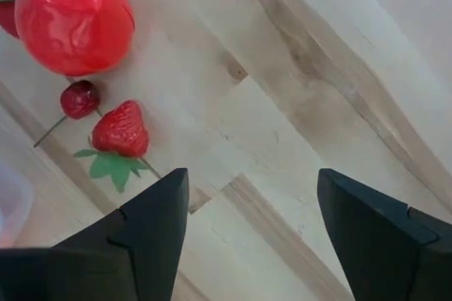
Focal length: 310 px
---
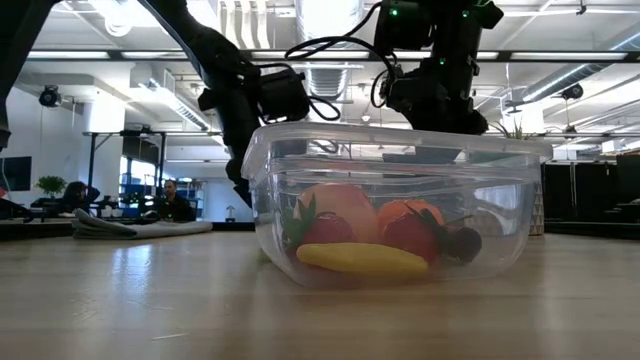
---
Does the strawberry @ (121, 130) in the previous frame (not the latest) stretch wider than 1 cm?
Yep

